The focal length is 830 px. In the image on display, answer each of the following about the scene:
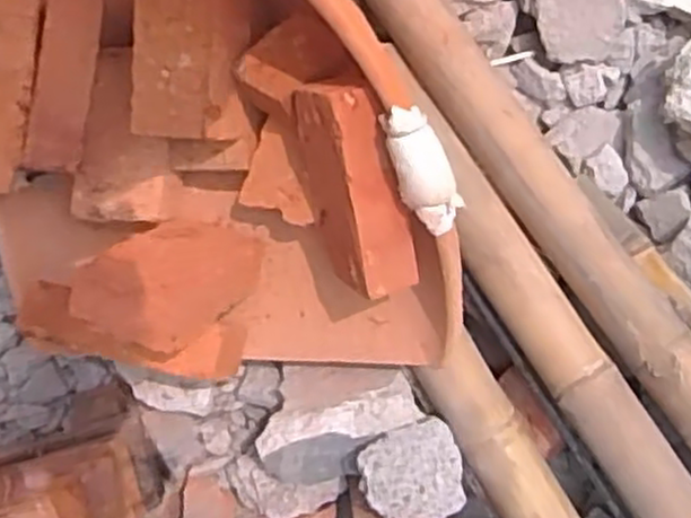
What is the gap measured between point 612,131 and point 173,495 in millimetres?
524

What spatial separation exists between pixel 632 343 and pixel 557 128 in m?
0.230

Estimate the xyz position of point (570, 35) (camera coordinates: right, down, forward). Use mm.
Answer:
(216, -214, 759)

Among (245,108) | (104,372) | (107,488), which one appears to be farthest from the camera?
(104,372)

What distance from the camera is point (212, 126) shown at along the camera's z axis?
0.665 meters

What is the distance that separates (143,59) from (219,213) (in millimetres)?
152

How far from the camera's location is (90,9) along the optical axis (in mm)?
714

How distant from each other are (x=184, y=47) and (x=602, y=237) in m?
0.377

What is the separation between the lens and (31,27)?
2.301ft

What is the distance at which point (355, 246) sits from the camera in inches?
23.87

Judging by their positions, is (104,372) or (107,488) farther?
(104,372)

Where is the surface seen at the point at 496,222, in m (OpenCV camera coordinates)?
(0.133, -0.032, 0.709)

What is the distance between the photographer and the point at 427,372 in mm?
685

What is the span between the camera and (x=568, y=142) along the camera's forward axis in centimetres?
77.5

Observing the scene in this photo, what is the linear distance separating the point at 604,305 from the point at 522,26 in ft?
0.984

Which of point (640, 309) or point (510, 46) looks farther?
point (510, 46)

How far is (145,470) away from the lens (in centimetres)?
70.6

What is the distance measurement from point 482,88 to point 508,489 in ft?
1.116

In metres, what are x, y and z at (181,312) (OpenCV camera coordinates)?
(-0.111, 0.036, 0.611)

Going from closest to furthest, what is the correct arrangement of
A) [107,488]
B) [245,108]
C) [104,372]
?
[107,488] < [245,108] < [104,372]

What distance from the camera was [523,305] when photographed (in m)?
0.702

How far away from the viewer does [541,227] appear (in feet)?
2.323
